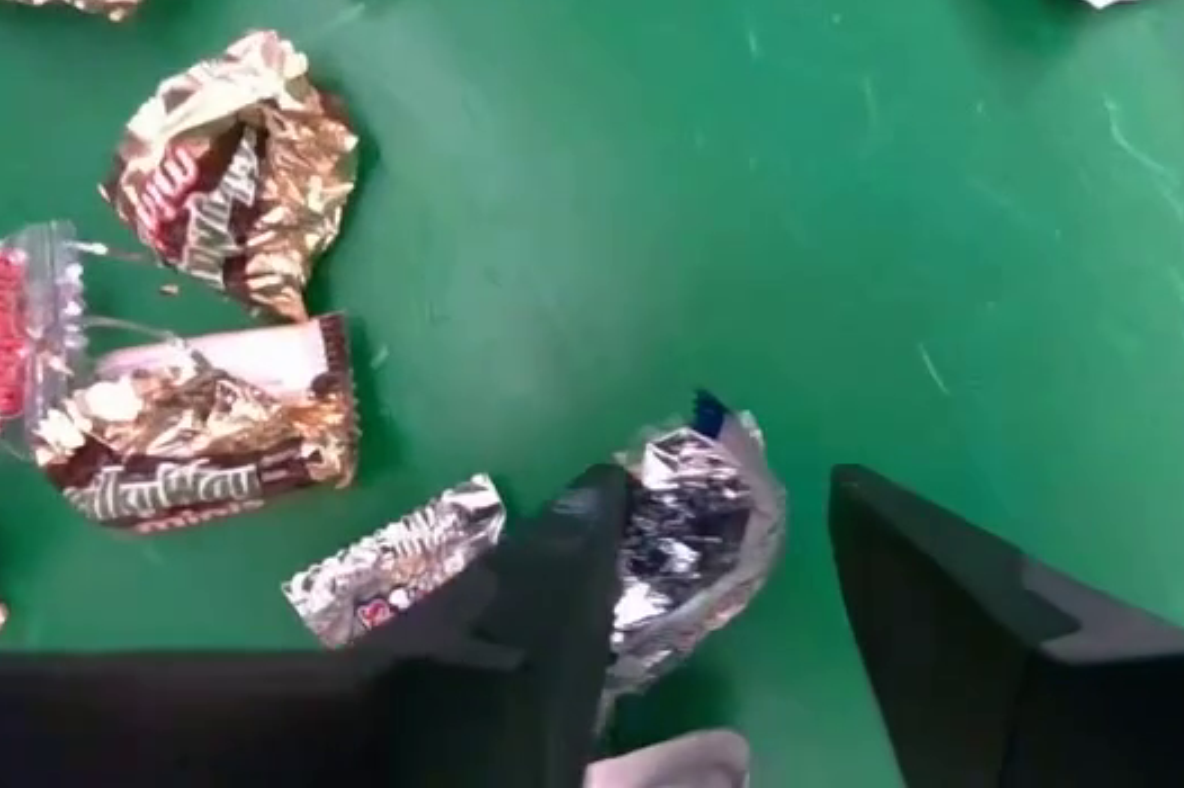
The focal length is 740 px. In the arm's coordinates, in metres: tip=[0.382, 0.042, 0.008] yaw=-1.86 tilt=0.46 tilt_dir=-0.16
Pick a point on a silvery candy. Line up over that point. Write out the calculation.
Silvery candy: at (692, 516)
Spot straight below the gripper: (745, 506)
Error right in the picture ≈ -0.008 m
Error up in the picture ≈ -0.001 m
Picture right, in the arm's axes = (cos(yaw), sin(yaw)) = (cos(-1.86), sin(-1.86)) = (-0.285, -0.958)
Picture up, in the arm's axes = (-sin(yaw), cos(yaw)) = (0.958, -0.285)
Move = error right × picture right + error up × picture up = -0.008 × (-0.285, -0.958) + (-0.001) × (0.958, -0.285) = (0.001, 0.008) m
New position = tip + move = (0.382, 0.042) + (0.001, 0.008) = (0.383, 0.050) m
Length of the move = √(0.001² + 0.008²) = 0.008 m
Lined up before moving (within 0.02 m)? 0.008 < 0.02, so yes
